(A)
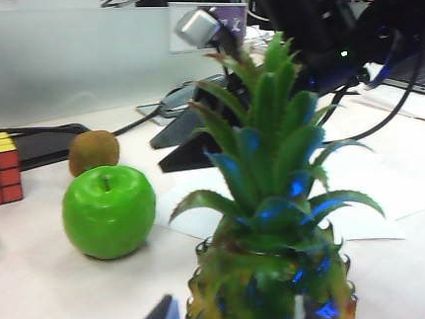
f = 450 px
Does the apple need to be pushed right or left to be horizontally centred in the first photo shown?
right
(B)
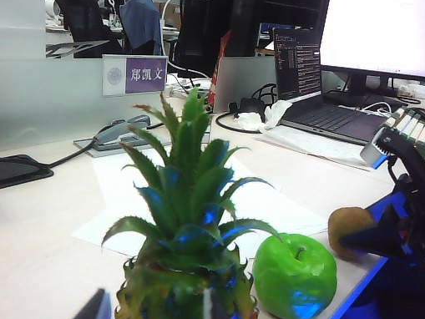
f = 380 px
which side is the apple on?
right
